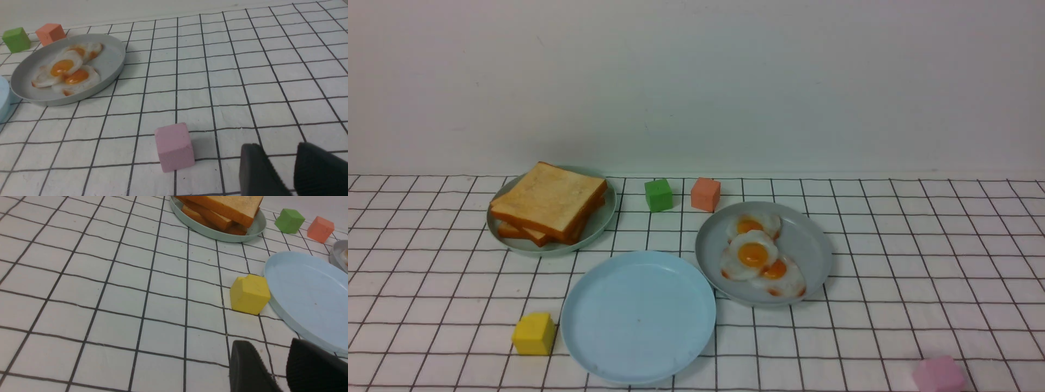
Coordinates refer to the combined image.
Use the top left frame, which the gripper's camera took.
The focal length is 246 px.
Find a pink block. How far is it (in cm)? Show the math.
Pixel: (174, 147)
Endpoints: (169, 125), (179, 169)
Size in pixels = √((179 − 169)² + (169 − 125)²) = 45 px
Real size ≈ 4.7 cm
Distance from the camera = focal length × real size / size in pixels = 246 × 4.7 / 45 = 25.7 cm
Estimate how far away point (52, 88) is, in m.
0.39
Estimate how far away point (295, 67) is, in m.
0.36
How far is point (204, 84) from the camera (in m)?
0.36
